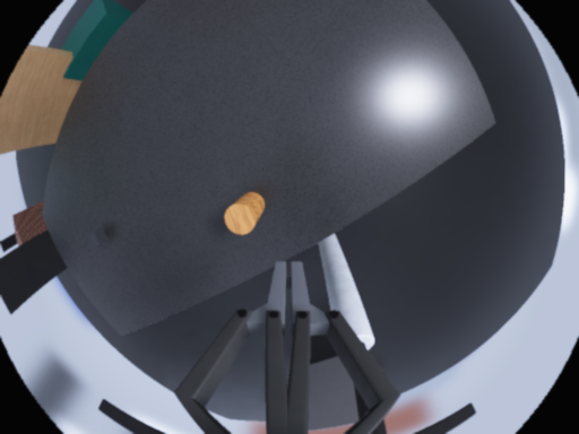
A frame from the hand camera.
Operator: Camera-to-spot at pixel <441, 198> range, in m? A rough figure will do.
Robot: It's roughly 0.99m from the lens.
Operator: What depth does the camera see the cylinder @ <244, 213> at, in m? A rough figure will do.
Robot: 0.22m.
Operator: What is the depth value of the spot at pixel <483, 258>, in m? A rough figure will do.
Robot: Estimated at 1.13m.
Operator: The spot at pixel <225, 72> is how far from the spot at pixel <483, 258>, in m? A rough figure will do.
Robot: Best guess: 2.18m.
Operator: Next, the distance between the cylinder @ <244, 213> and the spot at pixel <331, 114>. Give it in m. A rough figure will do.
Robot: Somewhere around 0.17m.
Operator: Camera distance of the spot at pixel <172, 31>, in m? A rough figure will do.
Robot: It's about 0.18m away.
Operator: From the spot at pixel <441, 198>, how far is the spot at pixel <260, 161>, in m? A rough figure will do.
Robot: Looks like 1.26m.
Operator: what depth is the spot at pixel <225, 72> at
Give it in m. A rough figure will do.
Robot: The camera is 0.22m from the spot at pixel <225, 72>.
